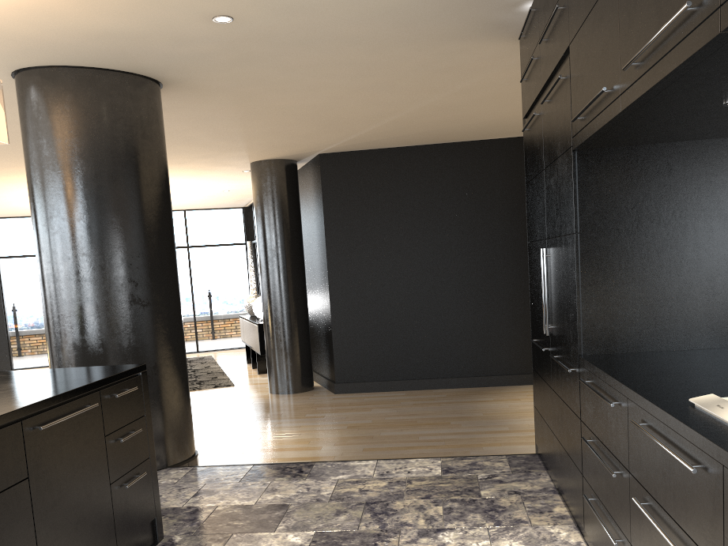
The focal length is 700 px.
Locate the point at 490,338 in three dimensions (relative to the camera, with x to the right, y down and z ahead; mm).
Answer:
(1424, 739, 7825)

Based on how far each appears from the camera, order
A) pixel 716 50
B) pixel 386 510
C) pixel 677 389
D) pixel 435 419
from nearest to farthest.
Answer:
pixel 716 50, pixel 677 389, pixel 386 510, pixel 435 419

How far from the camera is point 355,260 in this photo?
796 centimetres

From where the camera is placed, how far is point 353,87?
520cm

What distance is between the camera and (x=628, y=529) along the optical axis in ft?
7.03

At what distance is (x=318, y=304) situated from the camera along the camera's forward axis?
859cm

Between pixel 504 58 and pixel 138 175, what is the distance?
248 cm

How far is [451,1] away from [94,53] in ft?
6.55

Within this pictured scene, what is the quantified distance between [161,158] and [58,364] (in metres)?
1.48

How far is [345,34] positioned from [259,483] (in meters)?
2.61

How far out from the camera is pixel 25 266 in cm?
1263

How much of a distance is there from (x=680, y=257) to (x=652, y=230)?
155mm

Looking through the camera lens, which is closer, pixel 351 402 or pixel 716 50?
pixel 716 50

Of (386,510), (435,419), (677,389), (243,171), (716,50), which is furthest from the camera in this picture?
(243,171)

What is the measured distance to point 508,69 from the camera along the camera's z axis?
16.4ft

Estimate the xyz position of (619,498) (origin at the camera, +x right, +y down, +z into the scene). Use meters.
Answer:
(0.84, 0.74, 2.24)

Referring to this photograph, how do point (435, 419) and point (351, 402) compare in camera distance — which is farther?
point (351, 402)

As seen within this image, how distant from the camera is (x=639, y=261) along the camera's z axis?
2795 millimetres

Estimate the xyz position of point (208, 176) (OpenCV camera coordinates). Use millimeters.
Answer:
(-2017, -1237, 9217)

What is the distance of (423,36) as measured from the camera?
4.18 meters

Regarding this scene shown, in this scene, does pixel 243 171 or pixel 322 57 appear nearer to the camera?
pixel 322 57

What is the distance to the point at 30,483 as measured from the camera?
2.24 metres

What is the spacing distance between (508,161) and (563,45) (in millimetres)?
4916
